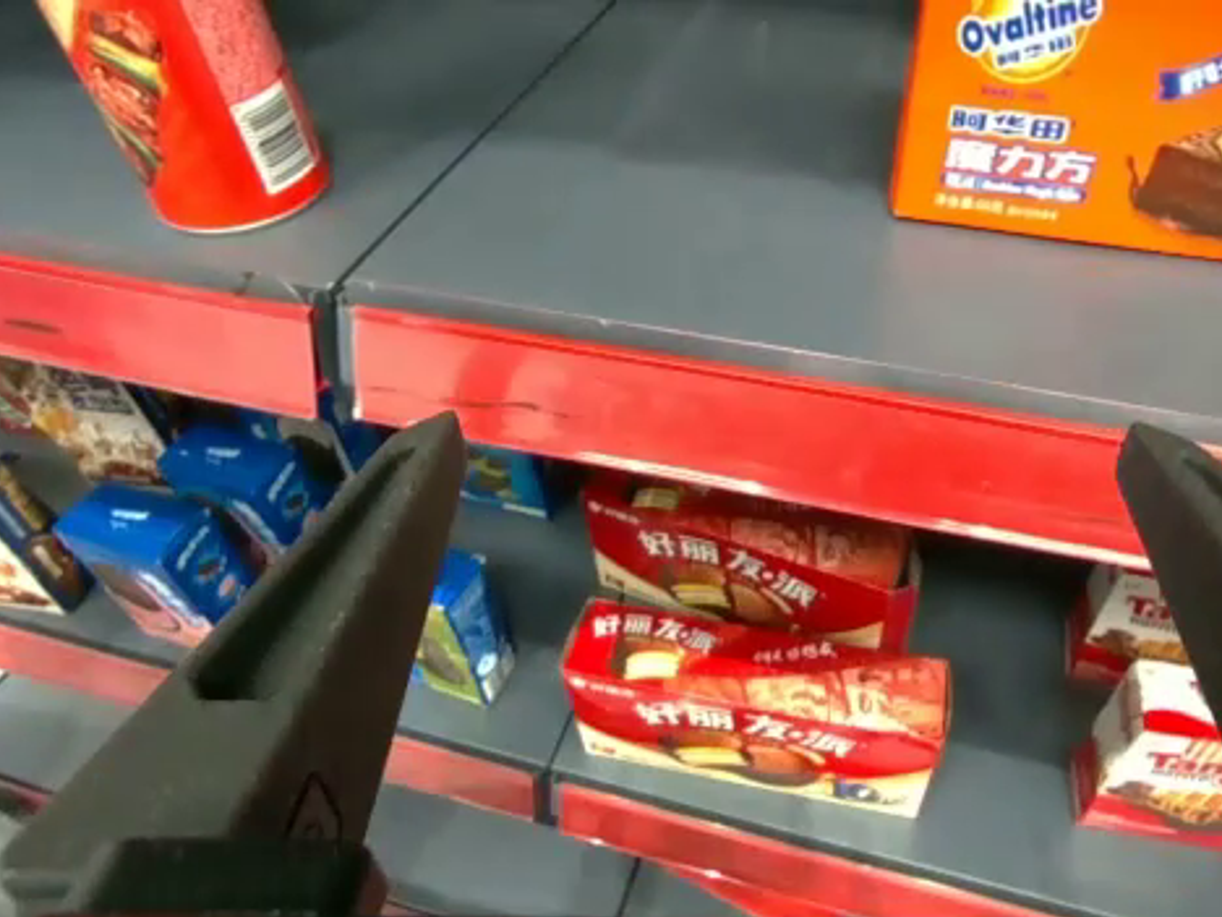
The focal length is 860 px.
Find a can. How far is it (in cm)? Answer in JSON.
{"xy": [176, 61], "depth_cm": 30.1}
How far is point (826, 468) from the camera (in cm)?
27.6
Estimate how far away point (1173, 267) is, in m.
0.30
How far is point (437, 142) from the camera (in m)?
0.38
